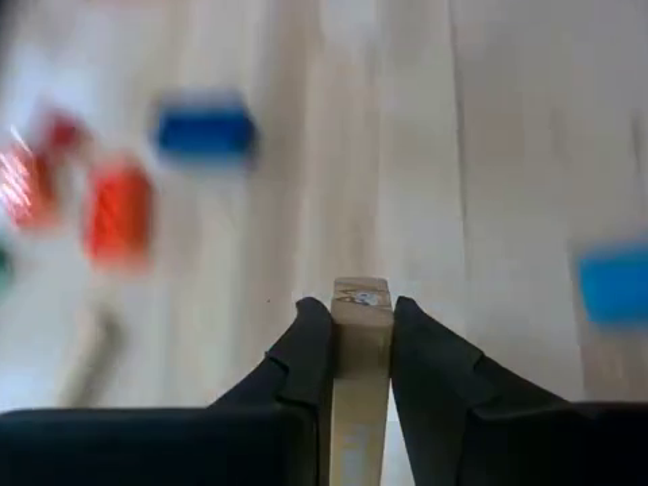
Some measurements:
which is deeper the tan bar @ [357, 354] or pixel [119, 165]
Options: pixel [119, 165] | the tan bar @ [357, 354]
pixel [119, 165]
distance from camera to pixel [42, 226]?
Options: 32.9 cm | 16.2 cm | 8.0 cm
32.9 cm
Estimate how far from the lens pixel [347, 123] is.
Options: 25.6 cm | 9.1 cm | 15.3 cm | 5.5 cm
25.6 cm
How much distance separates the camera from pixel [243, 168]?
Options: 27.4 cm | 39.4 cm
27.4 cm
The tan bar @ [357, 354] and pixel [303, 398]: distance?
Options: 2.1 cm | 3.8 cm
3.8 cm
